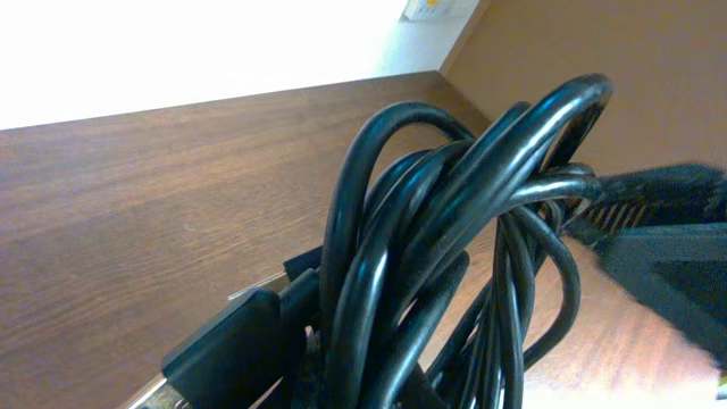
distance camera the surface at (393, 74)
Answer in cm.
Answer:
roughly 81.3 centimetres
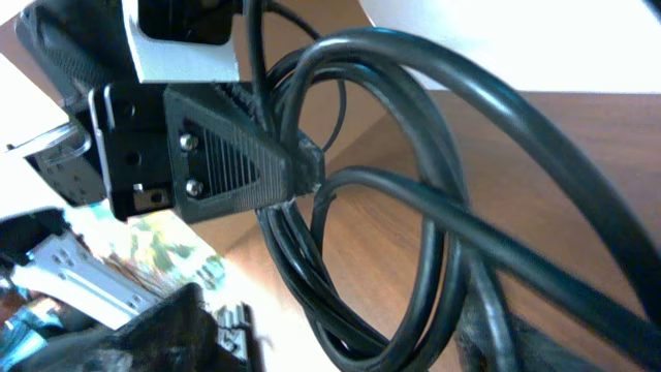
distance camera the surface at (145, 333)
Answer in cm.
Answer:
roughly 6.6 centimetres
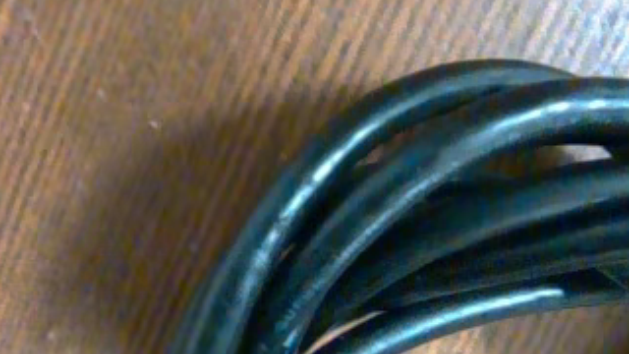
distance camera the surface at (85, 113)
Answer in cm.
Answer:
roughly 9.7 centimetres
